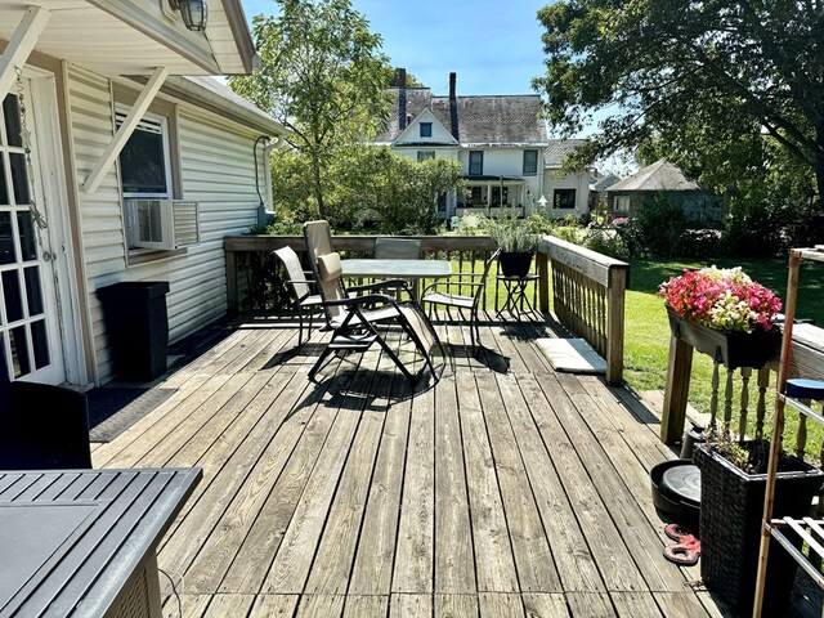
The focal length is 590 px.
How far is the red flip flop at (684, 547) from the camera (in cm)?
218.2
